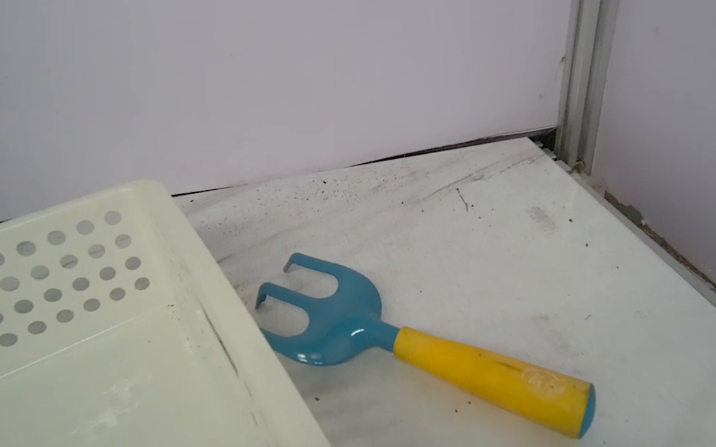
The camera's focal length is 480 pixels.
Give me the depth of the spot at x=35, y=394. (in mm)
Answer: The camera is 272 mm from the spot at x=35, y=394.
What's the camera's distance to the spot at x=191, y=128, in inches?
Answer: 16.9 in, roughly.
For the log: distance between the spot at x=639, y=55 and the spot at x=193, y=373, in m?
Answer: Roughly 0.409 m.
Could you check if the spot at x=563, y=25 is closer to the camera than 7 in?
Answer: No.
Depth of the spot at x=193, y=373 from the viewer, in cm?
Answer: It's 27.0 cm away.
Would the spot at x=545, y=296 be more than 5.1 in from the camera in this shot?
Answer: Yes.
